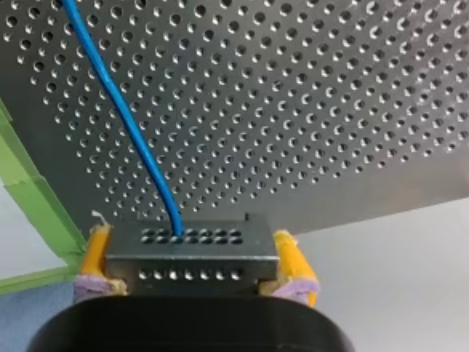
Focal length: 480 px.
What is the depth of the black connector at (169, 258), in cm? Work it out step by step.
Physical size ≈ 4.0 cm
Edge pixels: (106, 262), (275, 253)
Size in pixels = sqrt((275 - 106)^2 + (262 - 253)^2) = 169 px
Depth = focal length * physical size / size in pixels = 480 * 4.0 / 169 = 11.4 cm
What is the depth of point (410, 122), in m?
0.417
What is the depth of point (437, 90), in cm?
39.7
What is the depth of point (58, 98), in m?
0.416
